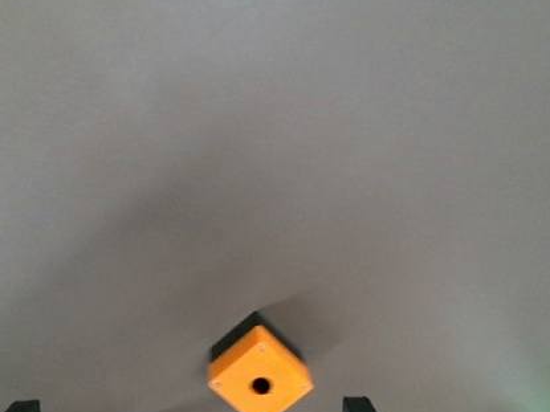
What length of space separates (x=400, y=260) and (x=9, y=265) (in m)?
0.405

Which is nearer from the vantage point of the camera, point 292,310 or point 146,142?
point 146,142

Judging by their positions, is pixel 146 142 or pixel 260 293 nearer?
pixel 146 142

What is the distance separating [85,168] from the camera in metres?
0.480

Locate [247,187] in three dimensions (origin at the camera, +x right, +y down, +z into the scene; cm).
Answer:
(-2.8, -1.8, 50.6)

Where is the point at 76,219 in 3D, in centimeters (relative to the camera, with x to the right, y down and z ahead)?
(-19.8, 1.3, 49.4)

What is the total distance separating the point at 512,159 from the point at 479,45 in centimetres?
11.8

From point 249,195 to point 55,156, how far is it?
0.628 ft

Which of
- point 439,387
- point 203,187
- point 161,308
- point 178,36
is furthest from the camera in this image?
point 439,387

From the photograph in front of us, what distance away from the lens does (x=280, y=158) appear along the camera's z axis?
50.1 centimetres

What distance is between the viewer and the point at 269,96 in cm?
48.2

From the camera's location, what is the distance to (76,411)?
1.837 feet

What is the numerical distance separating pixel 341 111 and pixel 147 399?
0.379 m

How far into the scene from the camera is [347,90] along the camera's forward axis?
489 millimetres

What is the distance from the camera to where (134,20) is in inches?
17.60

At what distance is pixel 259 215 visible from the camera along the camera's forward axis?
1.692ft

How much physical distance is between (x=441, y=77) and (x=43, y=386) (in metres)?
0.527

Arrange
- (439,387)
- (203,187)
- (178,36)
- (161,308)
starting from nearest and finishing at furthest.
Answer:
(178,36) → (203,187) → (161,308) → (439,387)

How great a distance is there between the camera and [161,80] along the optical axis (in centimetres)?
46.5

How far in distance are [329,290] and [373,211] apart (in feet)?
0.317

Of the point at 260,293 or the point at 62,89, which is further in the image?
the point at 260,293

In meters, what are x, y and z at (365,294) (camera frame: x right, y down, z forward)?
(0.095, 0.095, 0.558)

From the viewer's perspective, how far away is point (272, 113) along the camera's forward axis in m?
0.487
